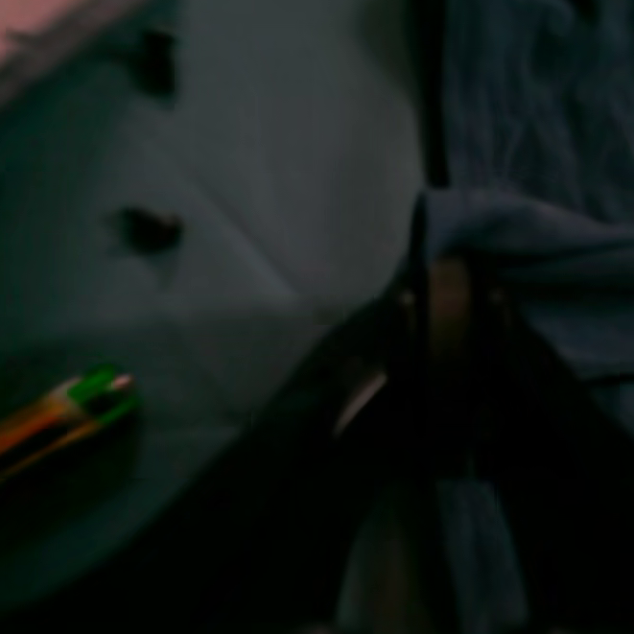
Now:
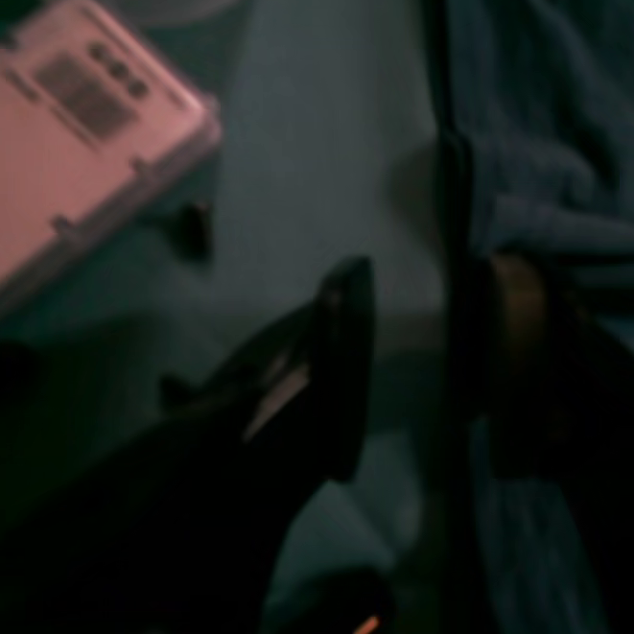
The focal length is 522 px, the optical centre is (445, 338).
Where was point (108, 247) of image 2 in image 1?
[69, 78]
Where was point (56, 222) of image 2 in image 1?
[8, 33]
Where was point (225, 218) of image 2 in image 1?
[189, 51]
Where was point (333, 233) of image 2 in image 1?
[301, 69]
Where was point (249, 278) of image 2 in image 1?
[215, 112]
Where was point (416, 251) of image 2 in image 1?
[388, 90]
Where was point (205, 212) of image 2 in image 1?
[168, 42]
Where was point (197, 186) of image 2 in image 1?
[159, 16]
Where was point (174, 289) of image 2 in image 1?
[137, 121]
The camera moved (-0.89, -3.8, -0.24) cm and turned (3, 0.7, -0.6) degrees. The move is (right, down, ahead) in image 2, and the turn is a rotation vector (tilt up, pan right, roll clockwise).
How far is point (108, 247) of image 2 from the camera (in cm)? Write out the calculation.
In image 1: (69, 78)
Lens distortion: small
With the camera's turn undone = (69, 78) rotated by (-3, -0.7, 0.6) degrees = (71, 105)
Shift in y = 105 - 247 = -142 px
Pixels from centre = 105 - 338 = -233 px
Depth = (focal length · move down - pixels from centre · move ahead) / shift = (522 · (-3.8) - (-233) · (-0.24)) / (-142) = (-1983.6 - 55.92) / (-142) = -2039.52 / (-142) = 14.4 cm
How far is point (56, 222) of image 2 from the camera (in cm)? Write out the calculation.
In image 1: (8, 33)
Lens distortion: too large to triangulate
Estimated depth ≈ 12.6 cm
